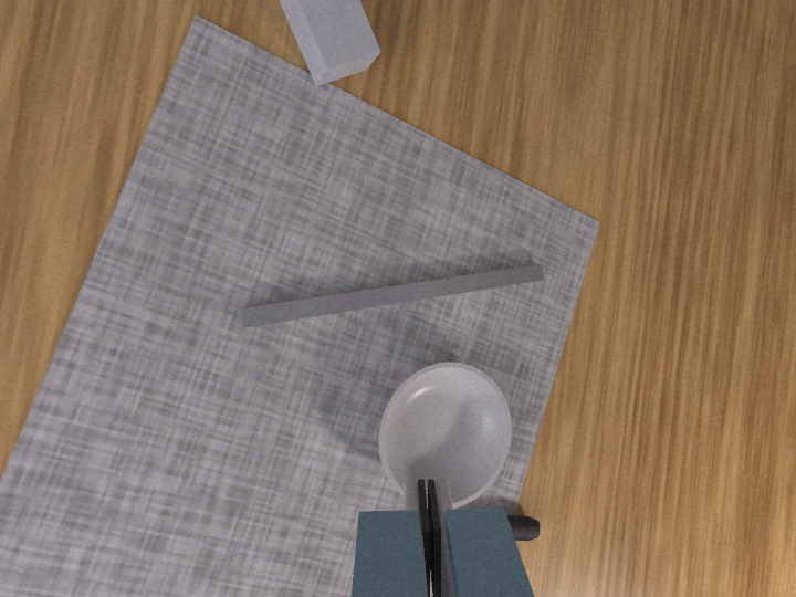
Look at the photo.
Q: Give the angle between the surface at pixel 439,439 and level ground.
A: Approx. 0°.
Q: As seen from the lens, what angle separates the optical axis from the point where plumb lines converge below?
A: Approx. 21°.
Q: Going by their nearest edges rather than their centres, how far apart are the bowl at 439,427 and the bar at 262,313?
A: Approx. 1.5 inches.
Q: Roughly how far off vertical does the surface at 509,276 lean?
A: Approx. 90°.
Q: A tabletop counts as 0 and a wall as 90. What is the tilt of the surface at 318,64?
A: Approx. 89°.
